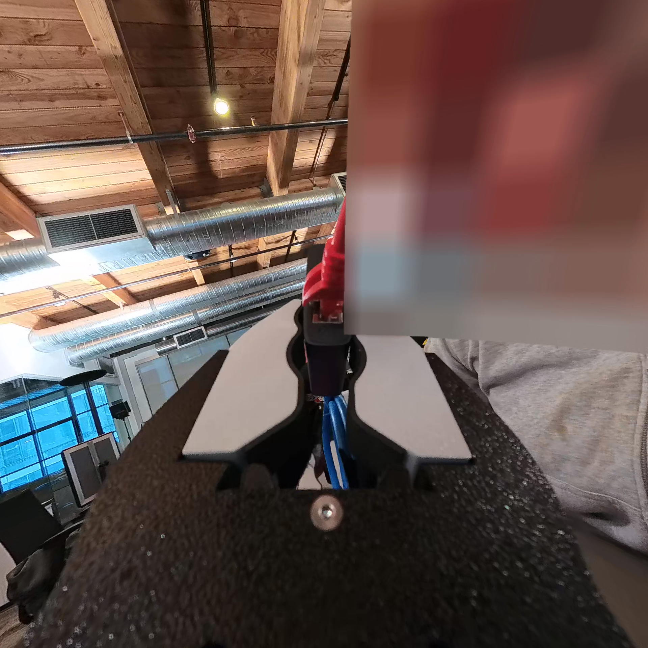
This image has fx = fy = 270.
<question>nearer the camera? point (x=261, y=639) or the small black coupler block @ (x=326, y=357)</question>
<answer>point (x=261, y=639)</answer>
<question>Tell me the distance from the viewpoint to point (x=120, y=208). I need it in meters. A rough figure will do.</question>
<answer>2.33</answer>
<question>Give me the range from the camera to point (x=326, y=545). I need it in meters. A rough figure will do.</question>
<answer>0.05</answer>
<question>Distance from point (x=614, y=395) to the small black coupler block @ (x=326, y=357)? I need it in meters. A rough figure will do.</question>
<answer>0.28</answer>
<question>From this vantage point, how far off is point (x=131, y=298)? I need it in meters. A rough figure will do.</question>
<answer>4.82</answer>
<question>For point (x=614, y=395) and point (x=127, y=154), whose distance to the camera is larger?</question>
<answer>point (x=127, y=154)</answer>
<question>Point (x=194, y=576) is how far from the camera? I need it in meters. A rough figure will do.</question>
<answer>0.04</answer>
